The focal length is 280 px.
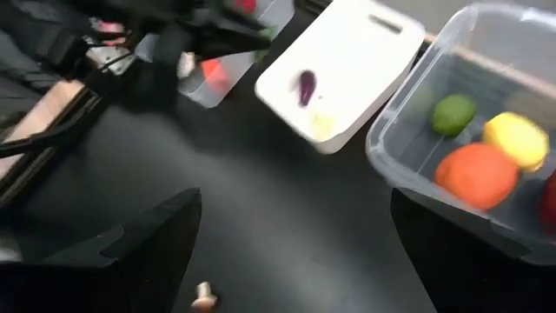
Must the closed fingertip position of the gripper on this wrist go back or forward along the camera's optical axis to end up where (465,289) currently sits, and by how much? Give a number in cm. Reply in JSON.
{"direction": "back", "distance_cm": 3.7}

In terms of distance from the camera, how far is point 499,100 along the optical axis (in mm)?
334

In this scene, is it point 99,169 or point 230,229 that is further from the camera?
point 99,169

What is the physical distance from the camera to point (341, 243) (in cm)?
37.8

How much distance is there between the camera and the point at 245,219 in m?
0.430

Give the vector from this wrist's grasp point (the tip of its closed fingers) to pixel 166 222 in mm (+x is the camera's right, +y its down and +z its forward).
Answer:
(-42, 0, -30)

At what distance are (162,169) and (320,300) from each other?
0.340 meters

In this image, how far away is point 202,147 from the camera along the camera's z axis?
0.495 metres

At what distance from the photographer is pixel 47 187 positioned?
59.5cm

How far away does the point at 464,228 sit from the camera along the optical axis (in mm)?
72

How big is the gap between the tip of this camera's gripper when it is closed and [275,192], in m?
0.321

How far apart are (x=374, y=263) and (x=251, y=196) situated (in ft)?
0.645

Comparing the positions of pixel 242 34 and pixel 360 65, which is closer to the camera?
pixel 242 34

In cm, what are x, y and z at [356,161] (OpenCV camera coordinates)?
(11.4, 0.7, 40.6)

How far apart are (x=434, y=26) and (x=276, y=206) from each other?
0.364m

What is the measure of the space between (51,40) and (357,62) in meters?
0.462

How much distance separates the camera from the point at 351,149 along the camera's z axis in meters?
0.413

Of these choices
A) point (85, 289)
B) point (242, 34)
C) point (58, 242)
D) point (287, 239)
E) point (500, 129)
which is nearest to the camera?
point (85, 289)

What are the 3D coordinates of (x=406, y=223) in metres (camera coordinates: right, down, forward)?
(0.044, 0.023, 0.097)

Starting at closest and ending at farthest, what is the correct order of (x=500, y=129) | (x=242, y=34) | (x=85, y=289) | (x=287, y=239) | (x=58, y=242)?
(x=85, y=289) → (x=242, y=34) → (x=500, y=129) → (x=287, y=239) → (x=58, y=242)

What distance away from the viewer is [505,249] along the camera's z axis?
0.062 meters

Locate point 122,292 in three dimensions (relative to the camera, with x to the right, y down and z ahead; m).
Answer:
(-0.034, 0.030, 0.061)

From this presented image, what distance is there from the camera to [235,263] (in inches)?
16.24

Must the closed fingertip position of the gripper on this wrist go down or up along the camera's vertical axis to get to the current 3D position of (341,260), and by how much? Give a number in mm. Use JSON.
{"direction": "down", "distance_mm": 119}

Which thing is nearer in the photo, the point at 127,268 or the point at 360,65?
the point at 127,268

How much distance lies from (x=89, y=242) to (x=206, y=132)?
44.7 centimetres

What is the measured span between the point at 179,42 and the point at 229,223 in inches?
11.25
